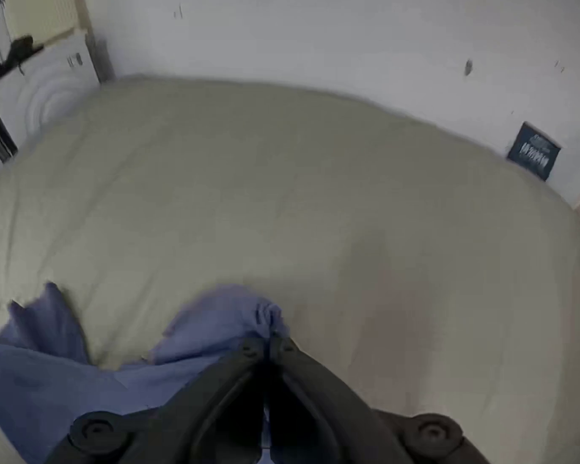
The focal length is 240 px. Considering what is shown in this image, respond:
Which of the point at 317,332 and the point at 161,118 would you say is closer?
the point at 317,332

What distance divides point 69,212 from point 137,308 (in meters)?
0.267

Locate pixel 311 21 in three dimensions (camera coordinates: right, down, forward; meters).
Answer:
(0.076, -0.595, 0.511)

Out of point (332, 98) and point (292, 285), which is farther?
point (332, 98)

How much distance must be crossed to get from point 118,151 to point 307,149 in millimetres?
411

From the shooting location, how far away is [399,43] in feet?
1.541

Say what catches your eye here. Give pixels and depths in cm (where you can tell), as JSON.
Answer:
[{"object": "shirt", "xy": [215, 327]}, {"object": "bed", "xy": [304, 190], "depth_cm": 35.2}]

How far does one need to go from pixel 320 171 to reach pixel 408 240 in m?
0.173

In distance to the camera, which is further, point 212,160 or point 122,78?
point 122,78

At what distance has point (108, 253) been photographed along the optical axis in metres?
0.269

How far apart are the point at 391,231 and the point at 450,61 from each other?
551 millimetres

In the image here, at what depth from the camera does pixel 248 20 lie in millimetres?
557

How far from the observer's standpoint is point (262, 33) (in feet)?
1.909

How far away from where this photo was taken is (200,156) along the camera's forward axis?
400 mm

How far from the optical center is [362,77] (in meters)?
0.587

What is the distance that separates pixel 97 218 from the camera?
0.305m

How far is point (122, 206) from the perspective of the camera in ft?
1.053

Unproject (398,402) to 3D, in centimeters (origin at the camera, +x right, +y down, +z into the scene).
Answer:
(11.1, 16.6, 18.4)
